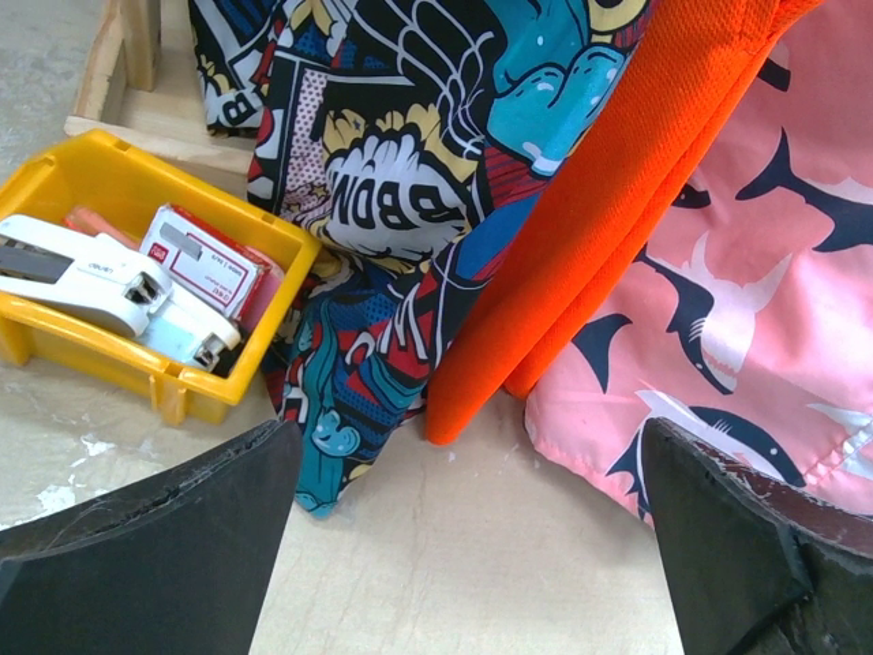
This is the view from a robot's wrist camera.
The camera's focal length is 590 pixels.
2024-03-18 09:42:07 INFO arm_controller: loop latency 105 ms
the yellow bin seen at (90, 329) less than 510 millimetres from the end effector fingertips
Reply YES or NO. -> YES
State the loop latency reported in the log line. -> The reported loop latency is 105 ms.
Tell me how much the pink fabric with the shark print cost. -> The photo doesn't show what the pink fabric cost, so I can't tell.
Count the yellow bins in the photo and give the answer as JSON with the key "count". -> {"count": 1}
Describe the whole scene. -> Several pieces of fabric hang down over a pale surface: one with a colourful comic-style print, a plain orange one and a pink one with sharks on it. To the left, a yellow bin holds a white stapler-like tool, a small red and white box and other items, with a wooden frame behind it. Two dark gripper fingers reach in from the bottom corners.
